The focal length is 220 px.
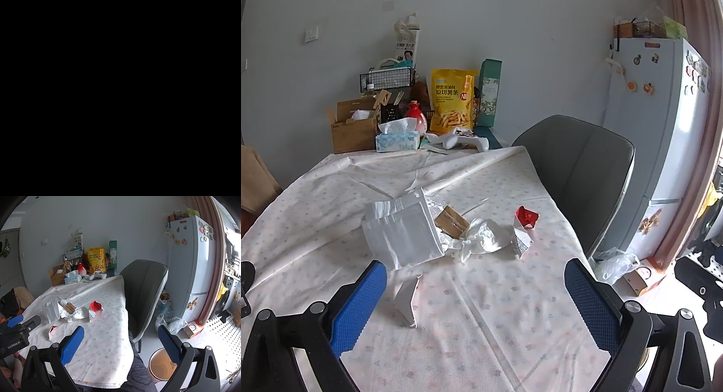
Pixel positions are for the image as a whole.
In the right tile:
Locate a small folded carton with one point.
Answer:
[407, 298]

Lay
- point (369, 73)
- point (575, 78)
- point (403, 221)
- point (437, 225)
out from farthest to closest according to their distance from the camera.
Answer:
point (575, 78)
point (369, 73)
point (437, 225)
point (403, 221)

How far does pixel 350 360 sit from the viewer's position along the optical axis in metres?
0.155

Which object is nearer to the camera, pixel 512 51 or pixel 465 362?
pixel 465 362

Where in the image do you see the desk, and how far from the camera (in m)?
(475, 347), 0.200 m

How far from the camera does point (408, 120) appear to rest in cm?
67.3

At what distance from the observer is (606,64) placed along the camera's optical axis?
39.82 inches

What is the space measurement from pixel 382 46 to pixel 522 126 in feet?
2.920

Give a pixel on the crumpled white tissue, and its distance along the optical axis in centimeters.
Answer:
(485,239), 31.5 centimeters

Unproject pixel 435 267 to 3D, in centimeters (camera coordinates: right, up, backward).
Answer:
(-6.5, -10.2, -29.7)

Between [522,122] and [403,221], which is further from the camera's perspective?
[522,122]

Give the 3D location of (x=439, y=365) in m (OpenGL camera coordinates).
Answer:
(-0.042, -0.175, -0.176)

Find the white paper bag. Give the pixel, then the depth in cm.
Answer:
[403,232], 25.9 cm

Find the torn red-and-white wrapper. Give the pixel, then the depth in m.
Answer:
[522, 231], 0.343 m

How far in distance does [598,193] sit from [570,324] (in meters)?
0.431

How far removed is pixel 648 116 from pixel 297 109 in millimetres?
1995

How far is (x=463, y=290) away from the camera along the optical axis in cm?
27.0

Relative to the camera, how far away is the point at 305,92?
887mm

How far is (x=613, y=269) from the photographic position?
955mm

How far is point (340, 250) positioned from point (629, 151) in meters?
0.722

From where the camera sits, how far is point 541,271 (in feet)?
1.003

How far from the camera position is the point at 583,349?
195mm
